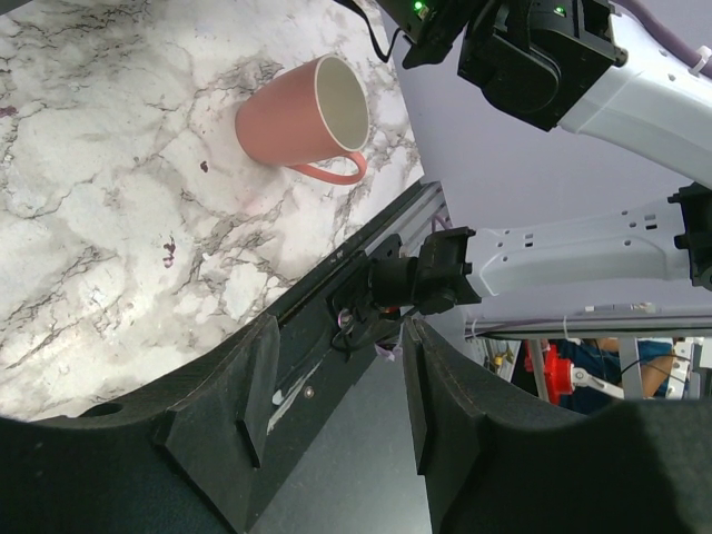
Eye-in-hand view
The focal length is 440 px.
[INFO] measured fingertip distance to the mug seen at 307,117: 0.247 metres
